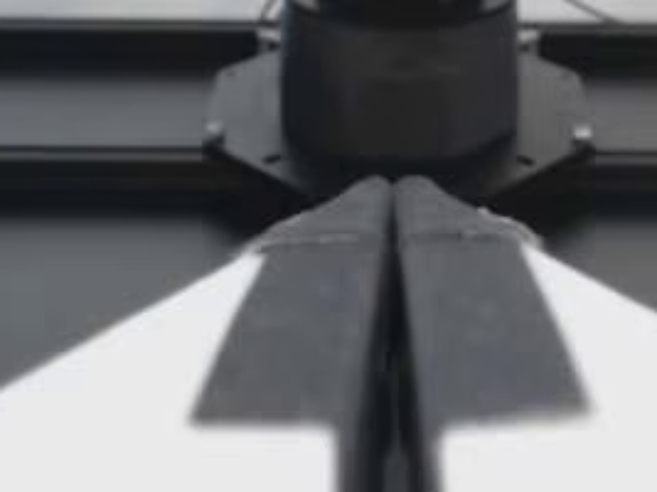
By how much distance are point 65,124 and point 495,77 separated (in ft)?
0.840

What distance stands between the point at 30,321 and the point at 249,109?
17.2cm

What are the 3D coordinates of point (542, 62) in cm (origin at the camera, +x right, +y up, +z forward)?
(11.7, 10.0, 85.3)

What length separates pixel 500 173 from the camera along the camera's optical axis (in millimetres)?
753

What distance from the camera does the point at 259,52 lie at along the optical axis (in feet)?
3.083

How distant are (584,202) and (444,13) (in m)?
0.127

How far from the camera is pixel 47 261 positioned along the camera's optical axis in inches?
29.59

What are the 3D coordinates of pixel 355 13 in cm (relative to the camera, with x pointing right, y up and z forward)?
(1.3, 10.8, 72.8)

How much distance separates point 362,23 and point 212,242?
0.424 ft

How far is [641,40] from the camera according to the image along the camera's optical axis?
3.025 feet

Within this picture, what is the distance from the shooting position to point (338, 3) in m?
0.734

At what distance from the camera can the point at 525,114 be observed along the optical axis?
80.1cm

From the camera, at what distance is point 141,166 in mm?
803

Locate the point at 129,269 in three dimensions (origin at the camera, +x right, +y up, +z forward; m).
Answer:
(-0.093, -0.011, 0.742)

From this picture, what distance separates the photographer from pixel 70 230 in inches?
30.61

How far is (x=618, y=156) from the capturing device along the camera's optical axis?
0.791 m
